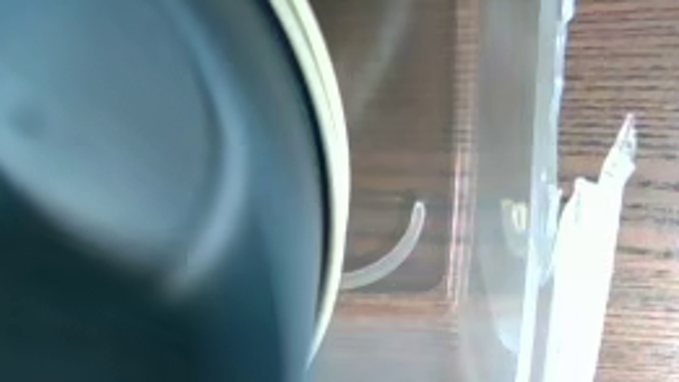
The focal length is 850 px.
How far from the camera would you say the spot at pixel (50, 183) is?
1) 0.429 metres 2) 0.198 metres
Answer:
2
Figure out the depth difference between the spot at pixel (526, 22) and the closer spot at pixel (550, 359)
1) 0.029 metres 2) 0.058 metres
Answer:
2
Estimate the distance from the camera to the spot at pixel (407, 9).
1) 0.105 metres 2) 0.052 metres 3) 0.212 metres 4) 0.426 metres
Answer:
3
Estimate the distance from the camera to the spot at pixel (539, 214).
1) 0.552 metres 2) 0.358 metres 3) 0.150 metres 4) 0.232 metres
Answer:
4
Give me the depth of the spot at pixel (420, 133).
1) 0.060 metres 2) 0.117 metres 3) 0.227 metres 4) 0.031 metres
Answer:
3
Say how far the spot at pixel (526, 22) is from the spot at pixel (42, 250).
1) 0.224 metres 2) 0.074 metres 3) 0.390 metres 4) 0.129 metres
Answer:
4
